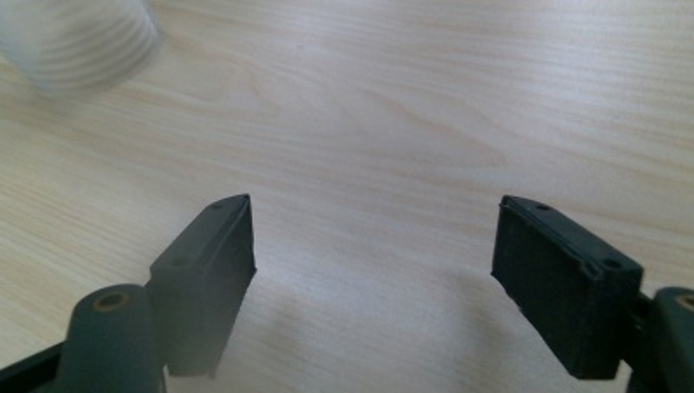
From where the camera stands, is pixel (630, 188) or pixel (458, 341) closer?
Pixel (458, 341).
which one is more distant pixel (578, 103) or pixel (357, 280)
Pixel (578, 103).
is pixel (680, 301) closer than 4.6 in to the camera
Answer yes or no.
Yes.
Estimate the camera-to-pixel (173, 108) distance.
6.6 in.
